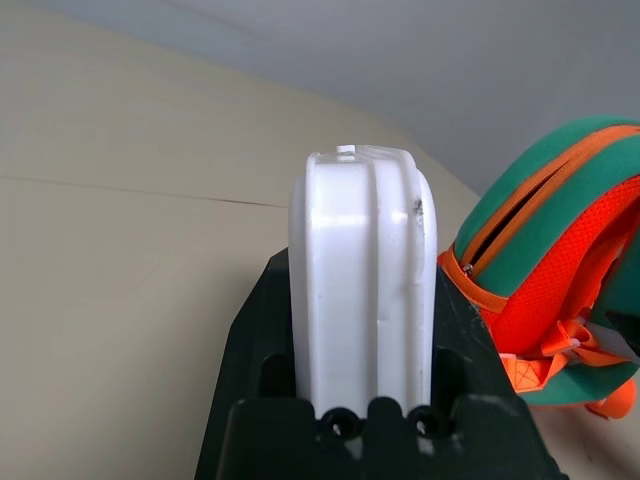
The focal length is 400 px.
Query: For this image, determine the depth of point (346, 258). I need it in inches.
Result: Its depth is about 2.8in.
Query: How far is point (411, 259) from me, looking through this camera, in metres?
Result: 0.071m.
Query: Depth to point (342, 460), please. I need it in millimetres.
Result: 56mm.
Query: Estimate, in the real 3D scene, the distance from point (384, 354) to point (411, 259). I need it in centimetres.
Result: Looks like 1.8cm.
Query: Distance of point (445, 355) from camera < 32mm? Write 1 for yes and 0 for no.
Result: 0
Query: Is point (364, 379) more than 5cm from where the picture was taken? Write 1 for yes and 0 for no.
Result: 1
